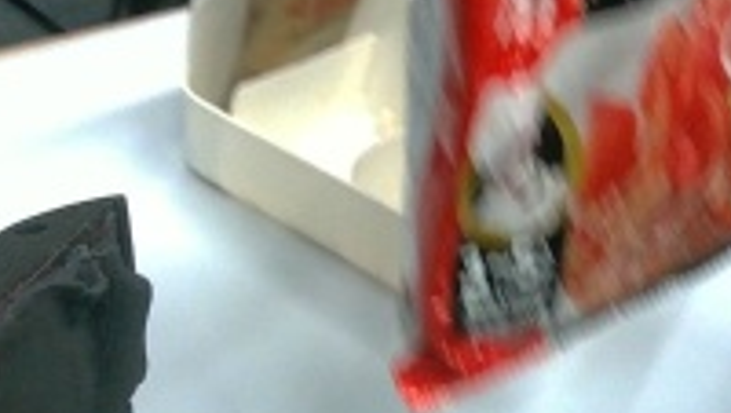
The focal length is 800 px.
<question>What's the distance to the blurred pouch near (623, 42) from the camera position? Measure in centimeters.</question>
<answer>around 19.5 cm</answer>
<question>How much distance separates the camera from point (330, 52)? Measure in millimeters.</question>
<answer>around 445 mm</answer>
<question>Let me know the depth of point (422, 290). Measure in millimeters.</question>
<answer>around 197 mm</answer>
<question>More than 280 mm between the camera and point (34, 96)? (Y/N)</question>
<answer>Y</answer>
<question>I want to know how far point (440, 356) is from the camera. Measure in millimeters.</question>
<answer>around 203 mm</answer>
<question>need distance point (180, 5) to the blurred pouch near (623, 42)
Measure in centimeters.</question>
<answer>around 146.2 cm</answer>
